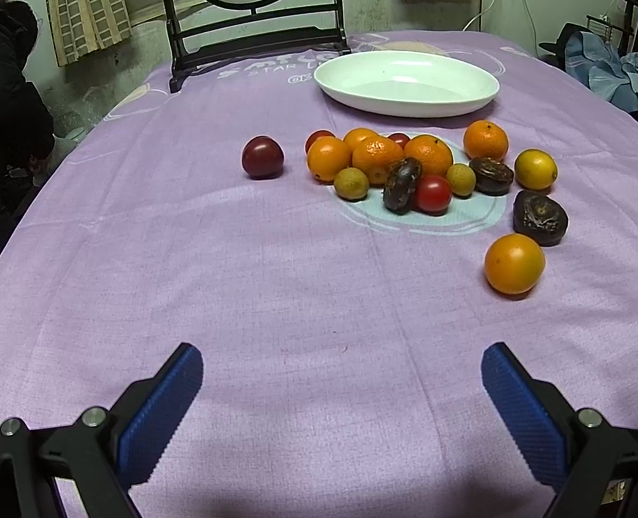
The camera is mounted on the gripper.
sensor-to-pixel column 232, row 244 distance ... 0.253m
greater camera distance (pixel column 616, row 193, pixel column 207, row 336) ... Pixel column 616, row 193
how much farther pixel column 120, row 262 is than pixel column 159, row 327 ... 0.047m
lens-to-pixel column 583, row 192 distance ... 0.252m
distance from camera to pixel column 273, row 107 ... 0.430m
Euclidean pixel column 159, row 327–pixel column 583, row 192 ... 0.373m
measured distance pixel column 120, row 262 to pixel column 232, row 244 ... 0.102m
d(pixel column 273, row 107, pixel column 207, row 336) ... 0.341m
